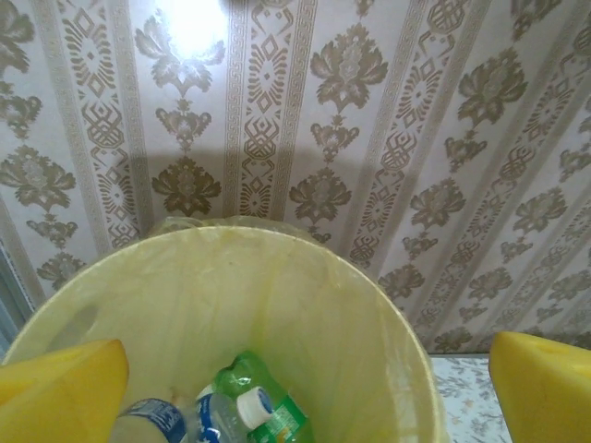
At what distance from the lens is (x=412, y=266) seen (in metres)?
0.483

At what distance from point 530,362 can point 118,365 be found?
98 millimetres

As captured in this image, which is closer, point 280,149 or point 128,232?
point 280,149

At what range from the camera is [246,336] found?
0.394 metres

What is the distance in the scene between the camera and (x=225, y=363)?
0.403 metres

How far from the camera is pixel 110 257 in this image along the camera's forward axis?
0.274 metres

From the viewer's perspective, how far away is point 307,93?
322mm

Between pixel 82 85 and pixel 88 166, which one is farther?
pixel 88 166

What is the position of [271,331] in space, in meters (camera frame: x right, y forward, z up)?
(-0.029, 0.385, -0.118)

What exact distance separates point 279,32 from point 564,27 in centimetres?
24.7

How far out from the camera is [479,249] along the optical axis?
1.562 feet

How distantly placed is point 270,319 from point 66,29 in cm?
30.9

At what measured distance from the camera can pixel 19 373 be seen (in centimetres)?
7.4

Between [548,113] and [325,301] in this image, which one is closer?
[325,301]

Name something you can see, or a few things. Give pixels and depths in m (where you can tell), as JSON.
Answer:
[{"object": "clear blue-labelled bottle", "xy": [152, 421]}, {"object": "bin", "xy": [370, 304], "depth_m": 0.293}, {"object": "green bottle", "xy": [283, 421], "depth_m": 0.355}]

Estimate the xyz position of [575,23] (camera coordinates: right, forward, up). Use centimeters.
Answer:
(23.9, 30.7, 17.1)

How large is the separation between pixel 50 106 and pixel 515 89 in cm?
42.3

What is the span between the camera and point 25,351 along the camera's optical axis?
0.215 m
